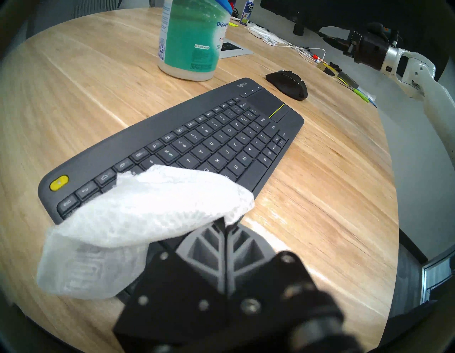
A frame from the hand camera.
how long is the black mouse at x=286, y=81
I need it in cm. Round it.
I'd guess 9 cm.
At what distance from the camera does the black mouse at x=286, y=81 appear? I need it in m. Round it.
Close to 0.36 m.
